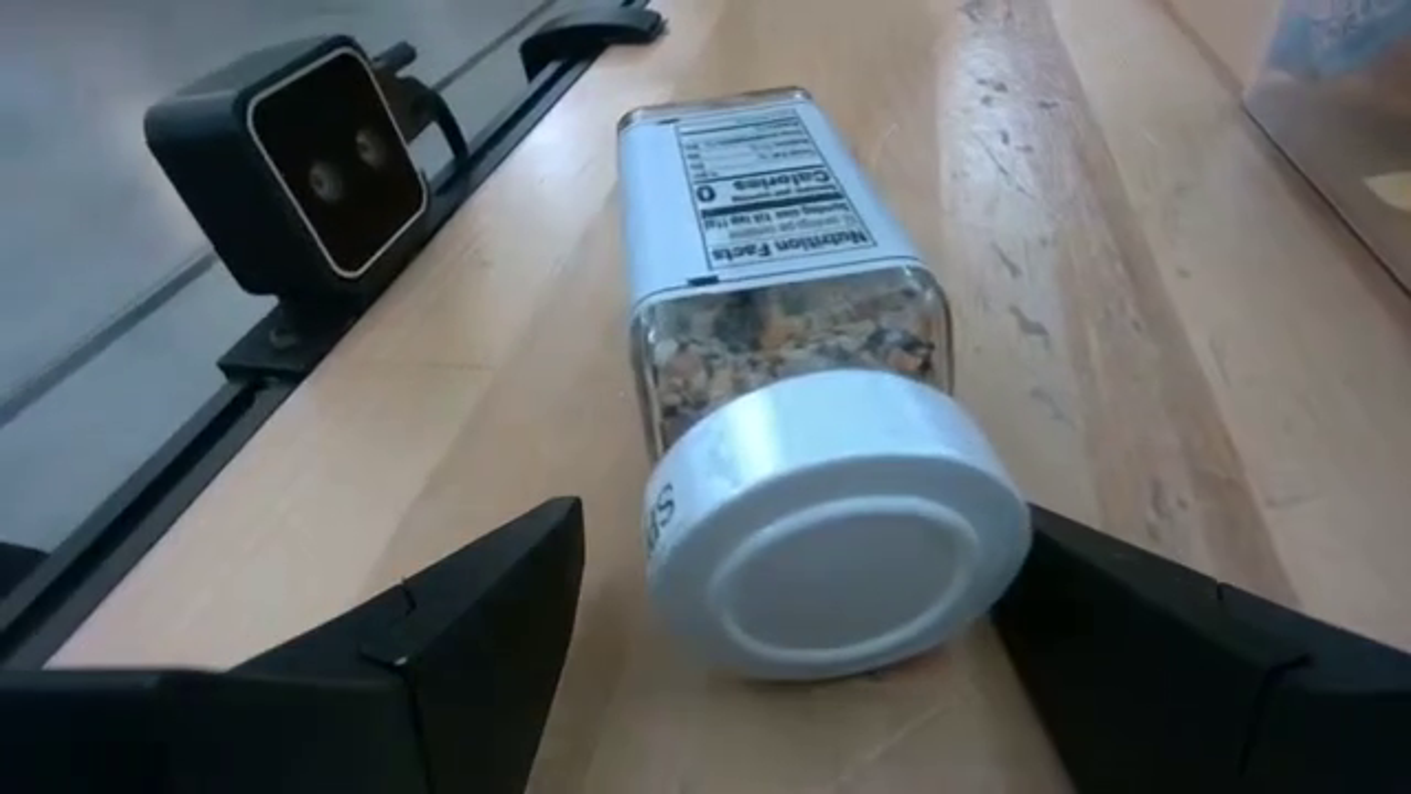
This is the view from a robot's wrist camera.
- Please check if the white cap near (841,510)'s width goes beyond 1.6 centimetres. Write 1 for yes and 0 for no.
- 1
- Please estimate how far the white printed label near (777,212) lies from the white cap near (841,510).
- Straight line: 5.0 centimetres.
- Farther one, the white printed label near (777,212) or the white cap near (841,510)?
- I think the white printed label.
